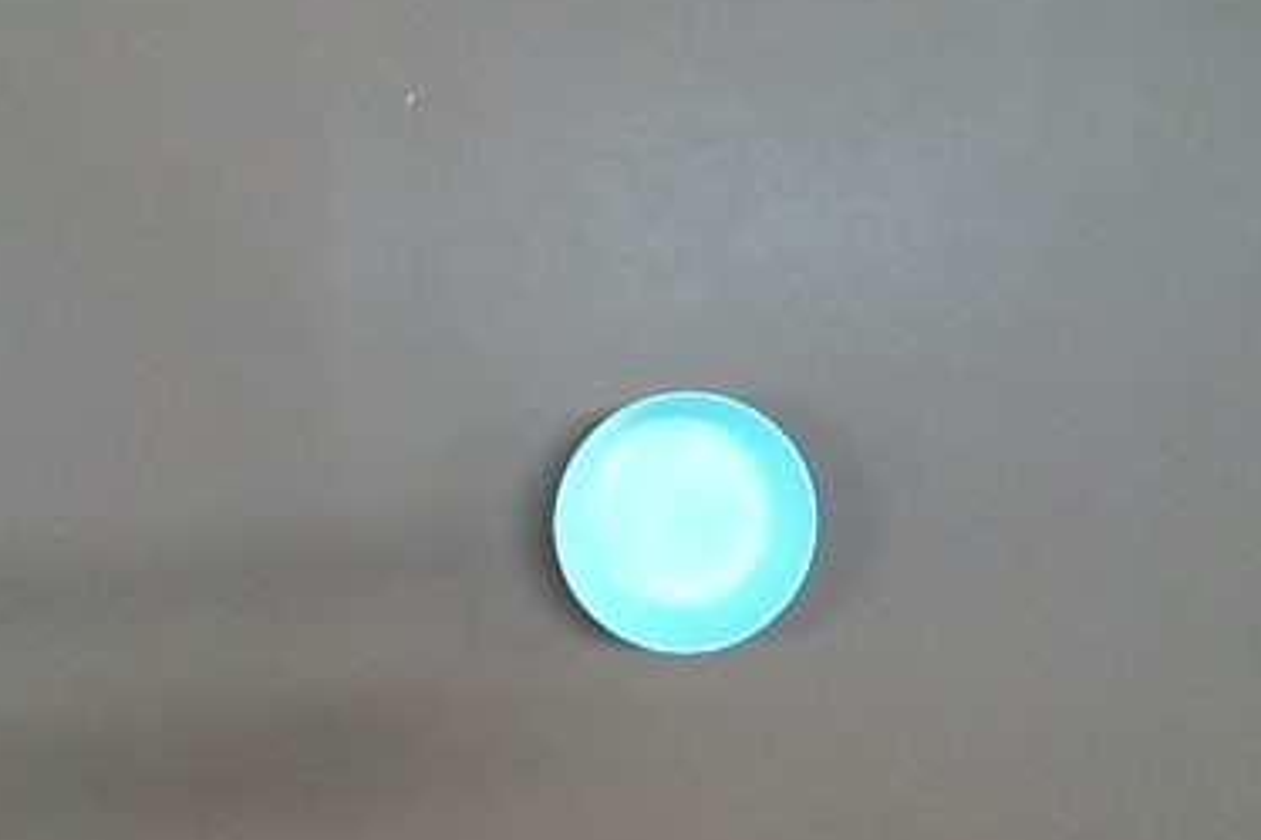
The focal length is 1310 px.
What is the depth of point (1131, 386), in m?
0.629
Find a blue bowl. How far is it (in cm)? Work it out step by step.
Location: (689, 514)
Endpoints: (554, 522), (814, 522)
Apparent size = 814 - 554 = 260 px
Physical size ~ 12.2 cm
Depth = focal length * physical size / apparent size = 1310 * 12.2 / 260 = 61.5 cm
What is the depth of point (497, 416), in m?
0.637
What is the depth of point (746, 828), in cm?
66.0
